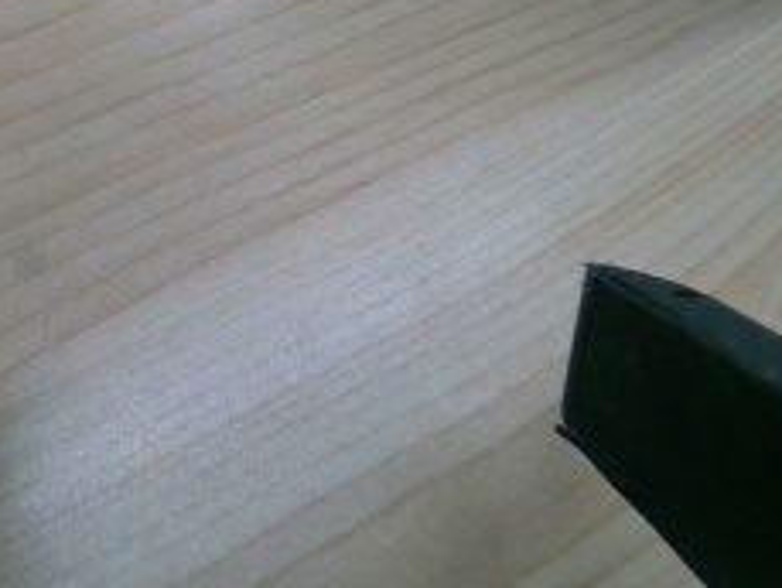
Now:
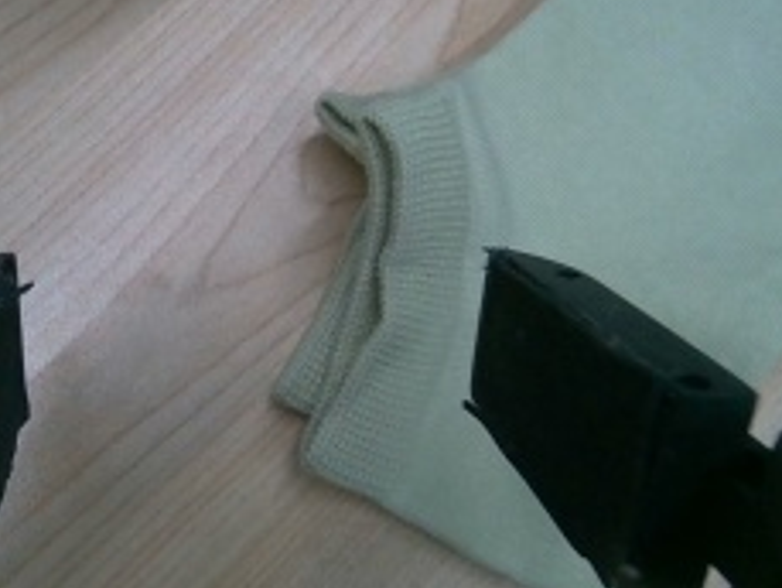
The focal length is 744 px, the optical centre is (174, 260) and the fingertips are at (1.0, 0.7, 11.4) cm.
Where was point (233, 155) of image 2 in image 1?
out of view
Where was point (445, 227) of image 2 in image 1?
out of view
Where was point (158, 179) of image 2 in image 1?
[740, 192]
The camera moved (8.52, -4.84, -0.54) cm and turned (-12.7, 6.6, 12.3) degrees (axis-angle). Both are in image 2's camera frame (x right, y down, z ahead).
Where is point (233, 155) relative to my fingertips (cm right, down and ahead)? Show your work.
Same point in image 1: out of view, so can't triangulate
Depth by eye ≈ 14.8 cm
Right of the camera = (x - centre x) · depth / focal length = (233 - 174) · 14.8 / 744 = 1.2 cm
Down from the camera = (y - centre y) · depth / focal length = (155 - 260) · 14.8 / 744 = -2.1 cm
Offset = (right, down, depth) - fingertips = (1.2, -2.1, 14.8) - (1.0, 0.7, 11.4) = (0.2, -2.8, 3.4) cm
Would closing now pinch that exact spot? no
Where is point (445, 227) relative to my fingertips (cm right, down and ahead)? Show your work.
Same point in image 1: out of view, so can't triangulate
Depth by eye ≈ 14.5 cm
Right of the camera = (x - centre x) · depth / focal length = (445 - 174) · 14.5 / 744 = 5.3 cm
Down from the camera = (y - centre y) · depth / focal length = (227 - 260) · 14.5 / 744 = -0.6 cm
Offset = (right, down, depth) - fingertips = (5.3, -0.6, 14.5) - (1.0, 0.7, 11.4) = (4.3, -1.3, 3.1) cm
Would closing now pinch that exact spot? no
